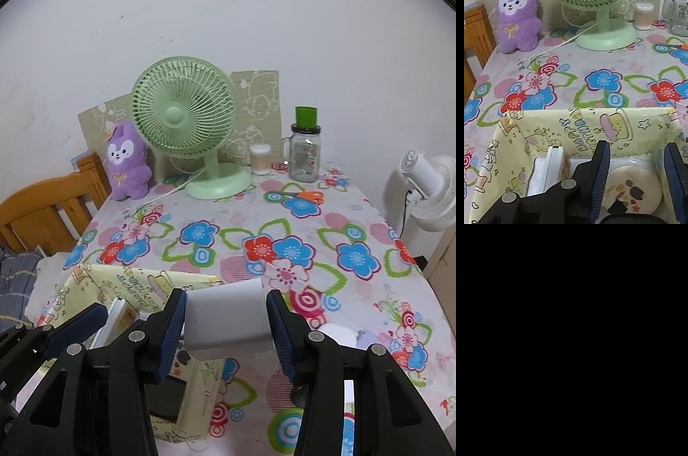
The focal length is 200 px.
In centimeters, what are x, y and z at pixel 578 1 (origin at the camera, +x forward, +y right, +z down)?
(37.7, -0.8, -22.8)

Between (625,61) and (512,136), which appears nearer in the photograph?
(512,136)

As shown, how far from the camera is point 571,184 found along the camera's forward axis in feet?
0.277

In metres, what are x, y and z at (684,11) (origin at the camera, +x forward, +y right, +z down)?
(0.430, 0.277, -0.272)

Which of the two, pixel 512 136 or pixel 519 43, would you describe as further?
pixel 519 43

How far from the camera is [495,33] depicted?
23.59 inches

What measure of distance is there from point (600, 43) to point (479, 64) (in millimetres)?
468

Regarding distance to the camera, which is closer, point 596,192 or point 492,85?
point 596,192

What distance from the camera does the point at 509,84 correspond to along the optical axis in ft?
1.447

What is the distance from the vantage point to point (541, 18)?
22.85 inches

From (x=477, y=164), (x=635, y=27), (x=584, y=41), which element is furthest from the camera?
(x=635, y=27)

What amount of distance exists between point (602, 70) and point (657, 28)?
271mm

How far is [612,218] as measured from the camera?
19.4cm

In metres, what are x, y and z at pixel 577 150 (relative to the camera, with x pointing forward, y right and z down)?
(0.249, 0.001, 0.047)

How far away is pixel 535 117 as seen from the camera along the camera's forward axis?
0.728 ft

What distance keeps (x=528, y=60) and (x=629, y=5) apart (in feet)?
1.173

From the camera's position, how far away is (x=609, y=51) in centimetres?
47.1

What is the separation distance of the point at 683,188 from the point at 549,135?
186 mm

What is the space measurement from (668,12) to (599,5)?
242mm

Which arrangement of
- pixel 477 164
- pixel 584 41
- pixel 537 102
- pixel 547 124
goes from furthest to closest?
1. pixel 584 41
2. pixel 537 102
3. pixel 477 164
4. pixel 547 124

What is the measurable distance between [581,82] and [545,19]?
317mm

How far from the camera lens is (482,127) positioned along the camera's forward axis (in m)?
0.362

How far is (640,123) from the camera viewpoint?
0.680 ft
